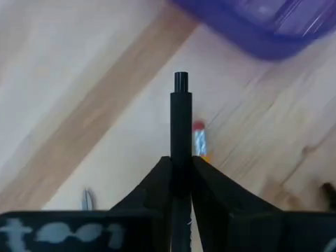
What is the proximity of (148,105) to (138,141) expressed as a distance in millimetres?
23

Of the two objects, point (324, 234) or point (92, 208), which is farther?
point (92, 208)

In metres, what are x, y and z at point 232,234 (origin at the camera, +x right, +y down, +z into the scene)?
(0.018, 0.030, 0.063)

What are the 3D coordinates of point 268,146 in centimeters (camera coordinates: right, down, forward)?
(5.6, 1.2, 12.7)

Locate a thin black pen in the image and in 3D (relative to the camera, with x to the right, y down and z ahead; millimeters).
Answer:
(181, 126), at (6, 0, 97)

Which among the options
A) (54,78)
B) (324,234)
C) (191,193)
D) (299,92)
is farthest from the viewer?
(54,78)

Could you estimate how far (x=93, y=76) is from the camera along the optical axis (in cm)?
14.7

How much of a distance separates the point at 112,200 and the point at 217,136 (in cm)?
7.4

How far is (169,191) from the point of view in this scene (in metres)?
0.07

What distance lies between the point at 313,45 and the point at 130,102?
11.0cm

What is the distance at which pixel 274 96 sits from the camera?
129 millimetres

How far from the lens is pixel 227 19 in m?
0.11

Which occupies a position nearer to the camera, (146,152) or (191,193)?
(191,193)

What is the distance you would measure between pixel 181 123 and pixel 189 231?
4.8cm

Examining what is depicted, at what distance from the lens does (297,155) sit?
125 mm

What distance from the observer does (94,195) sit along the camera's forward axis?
5.49 inches

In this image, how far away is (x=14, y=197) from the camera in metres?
0.15

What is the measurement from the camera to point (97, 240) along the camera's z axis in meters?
0.04
